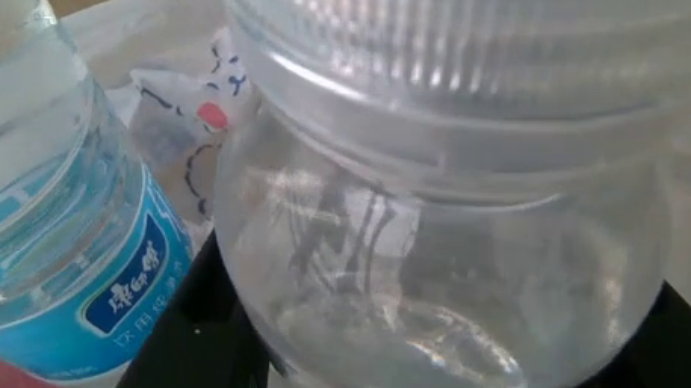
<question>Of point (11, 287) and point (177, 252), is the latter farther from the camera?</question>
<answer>yes</answer>
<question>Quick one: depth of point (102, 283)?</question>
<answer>The camera is 0.115m from point (102, 283).</answer>
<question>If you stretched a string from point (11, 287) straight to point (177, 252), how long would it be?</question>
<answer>They're about 0.046m apart.</answer>
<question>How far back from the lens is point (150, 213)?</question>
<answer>Roughly 0.127m from the viewpoint.</answer>
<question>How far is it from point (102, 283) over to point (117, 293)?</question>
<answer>Around 0.006m, point to point.</answer>
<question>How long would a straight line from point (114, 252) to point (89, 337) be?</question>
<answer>It comes to 0.022m.</answer>
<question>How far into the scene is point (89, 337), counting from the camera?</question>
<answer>Somewhere near 0.119m.</answer>
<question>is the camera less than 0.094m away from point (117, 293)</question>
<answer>no</answer>
